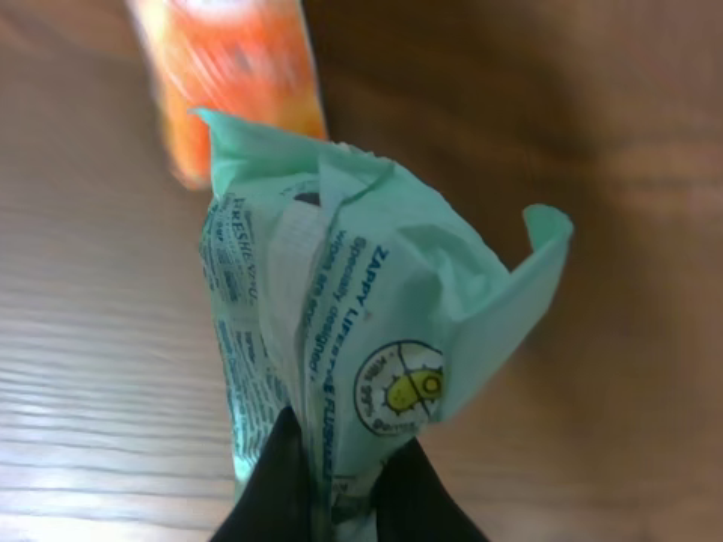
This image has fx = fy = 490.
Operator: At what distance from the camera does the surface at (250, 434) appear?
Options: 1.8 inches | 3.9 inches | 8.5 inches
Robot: 3.9 inches
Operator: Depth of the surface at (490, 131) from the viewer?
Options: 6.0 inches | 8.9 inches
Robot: 8.9 inches
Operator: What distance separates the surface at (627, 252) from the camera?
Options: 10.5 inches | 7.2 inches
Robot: 10.5 inches
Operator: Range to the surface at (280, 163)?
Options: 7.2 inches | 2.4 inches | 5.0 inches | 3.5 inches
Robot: 3.5 inches
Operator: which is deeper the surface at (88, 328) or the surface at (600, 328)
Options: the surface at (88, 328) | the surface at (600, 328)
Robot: the surface at (600, 328)
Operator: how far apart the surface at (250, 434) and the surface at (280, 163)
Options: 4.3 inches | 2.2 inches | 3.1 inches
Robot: 2.2 inches
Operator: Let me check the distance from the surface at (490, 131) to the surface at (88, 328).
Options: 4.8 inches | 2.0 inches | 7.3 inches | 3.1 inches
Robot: 7.3 inches
